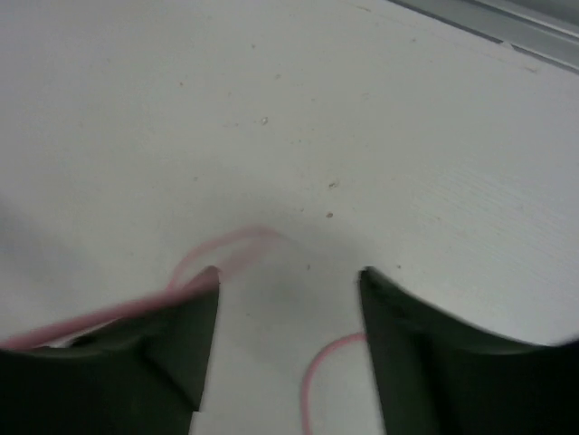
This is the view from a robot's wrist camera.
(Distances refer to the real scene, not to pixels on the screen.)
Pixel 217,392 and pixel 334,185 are 19.7 cm apart.
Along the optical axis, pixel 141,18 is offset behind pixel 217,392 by 8.6 cm.
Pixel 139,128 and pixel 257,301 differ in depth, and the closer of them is pixel 257,301.
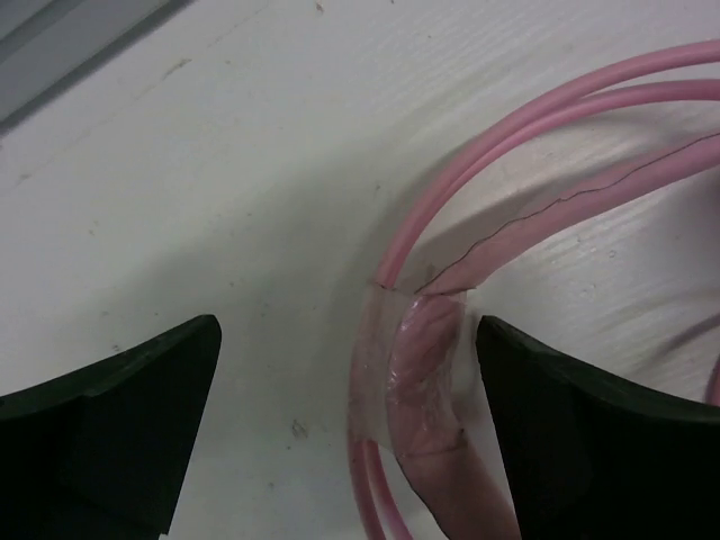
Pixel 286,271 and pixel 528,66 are 10.7 cm apart.
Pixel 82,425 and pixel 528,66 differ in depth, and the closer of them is pixel 82,425.
